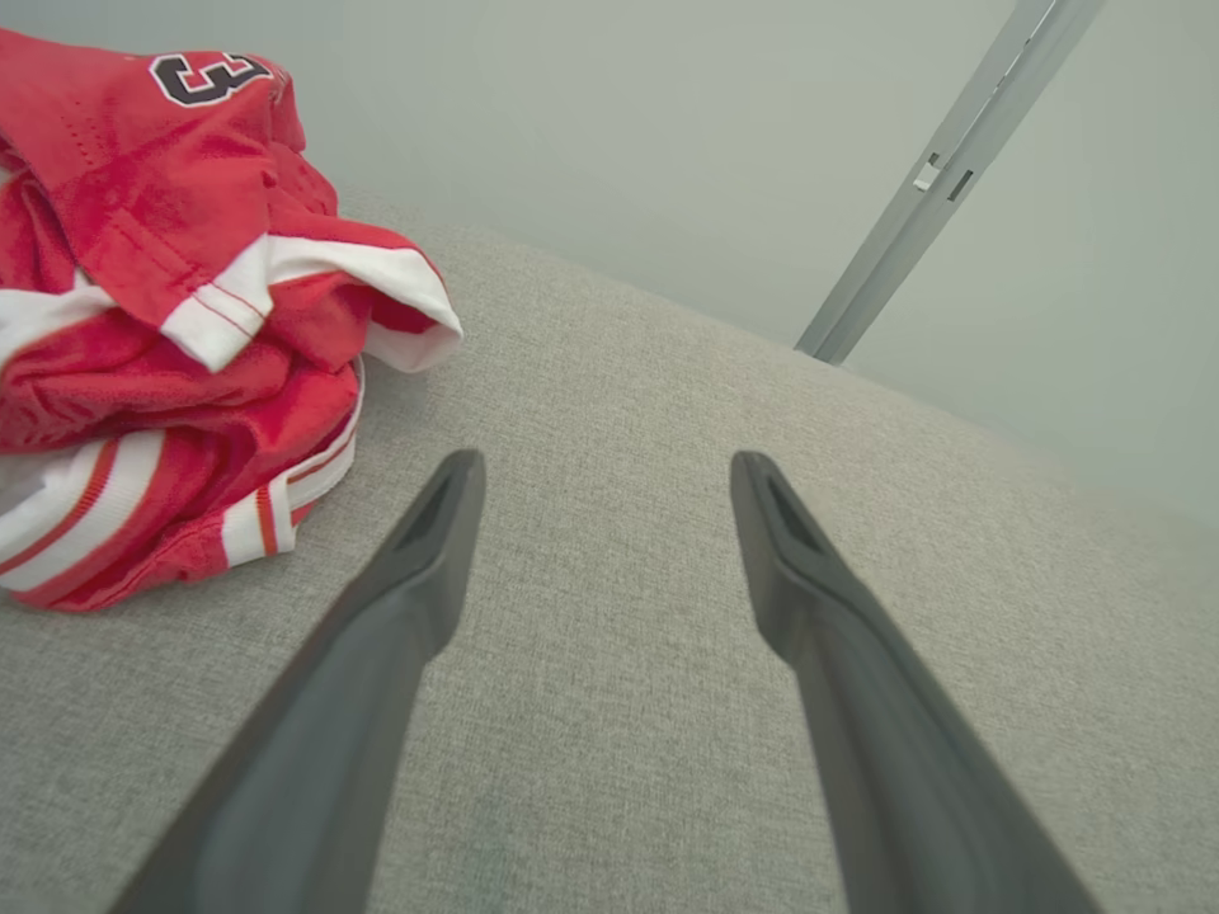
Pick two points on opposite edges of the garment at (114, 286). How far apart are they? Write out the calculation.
Real size ≈ 14.8 cm
Endpoints: (74, 611), (144, 56)
Apparent size = sqrt((144 - 74)^2 + (611 - 56)^2) = 559 px
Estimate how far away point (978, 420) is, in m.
0.847
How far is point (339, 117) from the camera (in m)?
0.668
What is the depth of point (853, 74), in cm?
61.4
